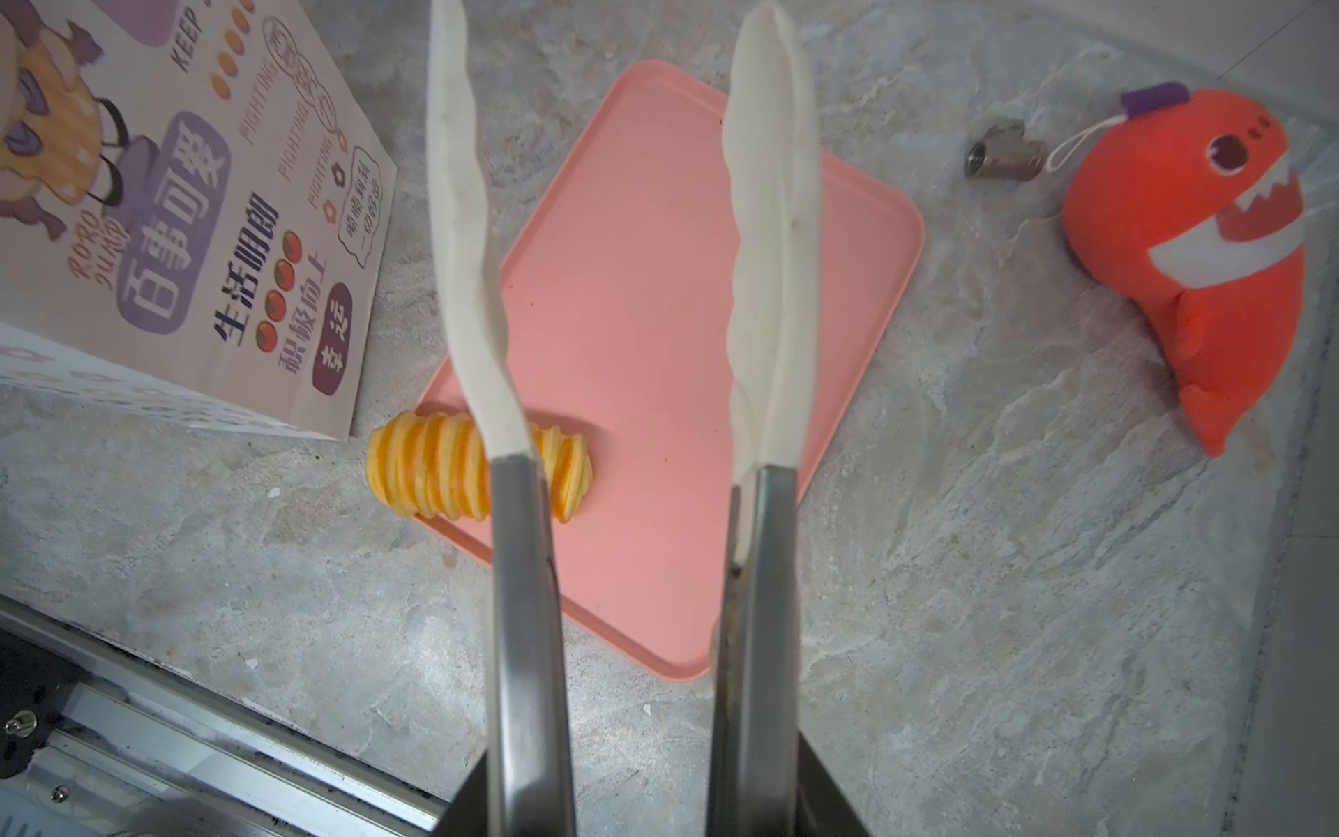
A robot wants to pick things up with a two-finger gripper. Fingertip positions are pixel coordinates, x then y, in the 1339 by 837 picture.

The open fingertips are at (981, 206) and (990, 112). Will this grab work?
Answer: Yes

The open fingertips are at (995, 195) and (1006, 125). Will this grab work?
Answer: Yes

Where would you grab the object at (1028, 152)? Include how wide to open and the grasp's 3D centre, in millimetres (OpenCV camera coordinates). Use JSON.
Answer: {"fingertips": [[990, 197], [993, 121]], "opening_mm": 62, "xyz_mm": [275, -218, 373]}

